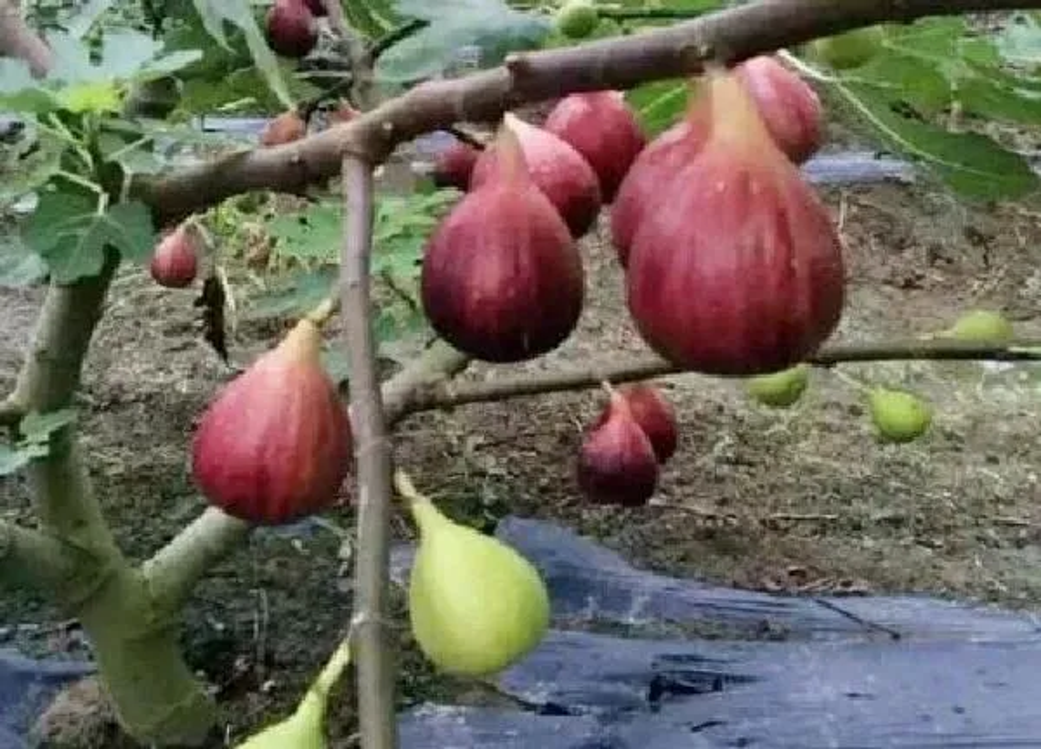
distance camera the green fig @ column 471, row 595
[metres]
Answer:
around 0.782 m
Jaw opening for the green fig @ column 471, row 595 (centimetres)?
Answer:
around 4.1 cm
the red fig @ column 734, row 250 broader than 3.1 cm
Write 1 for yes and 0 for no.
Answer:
1
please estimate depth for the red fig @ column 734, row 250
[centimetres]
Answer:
around 71.2 cm
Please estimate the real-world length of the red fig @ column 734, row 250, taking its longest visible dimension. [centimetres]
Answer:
around 8.3 cm
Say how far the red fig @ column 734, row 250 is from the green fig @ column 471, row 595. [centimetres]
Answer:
around 14.4 cm
